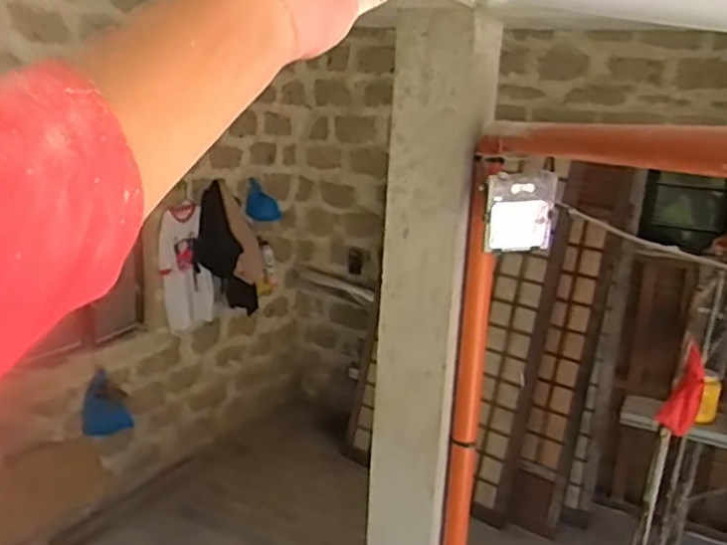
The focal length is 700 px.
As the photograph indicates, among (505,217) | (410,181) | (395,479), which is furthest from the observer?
(395,479)

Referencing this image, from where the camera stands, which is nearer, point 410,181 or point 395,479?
point 410,181

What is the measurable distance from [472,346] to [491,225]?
46.6 centimetres

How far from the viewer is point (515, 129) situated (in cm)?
187.0

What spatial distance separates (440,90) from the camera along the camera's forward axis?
1.988 metres

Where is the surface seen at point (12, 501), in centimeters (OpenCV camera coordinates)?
(-117.6, 76.8, 234.8)

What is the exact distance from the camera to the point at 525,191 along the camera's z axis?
1822 mm

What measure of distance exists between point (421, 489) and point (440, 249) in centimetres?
79.3

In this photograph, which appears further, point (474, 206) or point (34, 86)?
point (474, 206)

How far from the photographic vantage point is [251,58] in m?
0.328

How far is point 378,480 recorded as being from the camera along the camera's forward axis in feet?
7.572

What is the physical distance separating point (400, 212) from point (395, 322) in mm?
346

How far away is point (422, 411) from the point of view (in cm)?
219.9

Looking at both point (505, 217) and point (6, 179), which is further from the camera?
point (505, 217)

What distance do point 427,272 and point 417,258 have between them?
2.11 inches

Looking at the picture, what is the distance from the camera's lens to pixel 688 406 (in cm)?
206.8

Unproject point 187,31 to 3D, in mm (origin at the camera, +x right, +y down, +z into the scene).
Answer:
(-75, -103, 300)

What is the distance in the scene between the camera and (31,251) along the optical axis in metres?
0.252

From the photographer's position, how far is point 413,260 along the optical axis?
2100 mm

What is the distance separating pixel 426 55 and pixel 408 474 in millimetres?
1299

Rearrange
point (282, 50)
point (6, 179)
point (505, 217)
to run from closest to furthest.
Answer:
point (6, 179)
point (282, 50)
point (505, 217)

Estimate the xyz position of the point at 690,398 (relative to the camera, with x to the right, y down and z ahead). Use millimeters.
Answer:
(962, 370, 2062)

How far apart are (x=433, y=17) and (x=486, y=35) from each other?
0.228m
